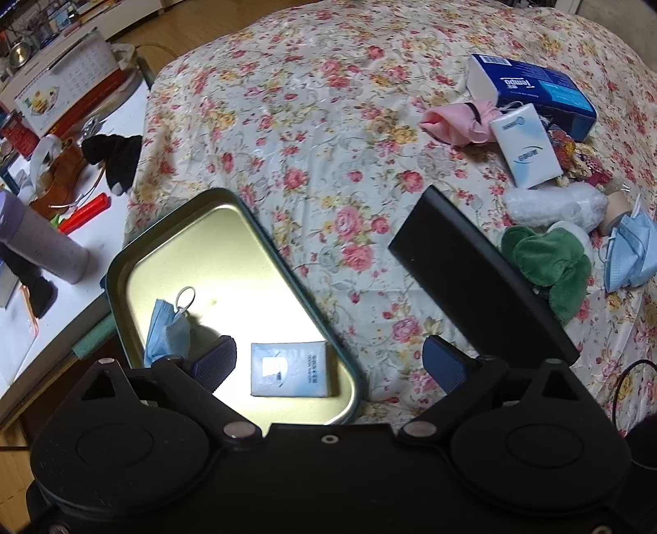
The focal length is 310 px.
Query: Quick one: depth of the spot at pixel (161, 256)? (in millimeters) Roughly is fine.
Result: 342
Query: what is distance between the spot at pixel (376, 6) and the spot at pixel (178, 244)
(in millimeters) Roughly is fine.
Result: 559
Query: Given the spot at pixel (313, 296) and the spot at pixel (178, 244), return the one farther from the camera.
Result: spot at pixel (178, 244)
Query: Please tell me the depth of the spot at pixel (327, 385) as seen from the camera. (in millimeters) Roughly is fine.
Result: 253
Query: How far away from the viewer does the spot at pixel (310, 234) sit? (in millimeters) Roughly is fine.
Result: 281
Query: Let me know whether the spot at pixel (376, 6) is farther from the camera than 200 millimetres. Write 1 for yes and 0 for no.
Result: 1
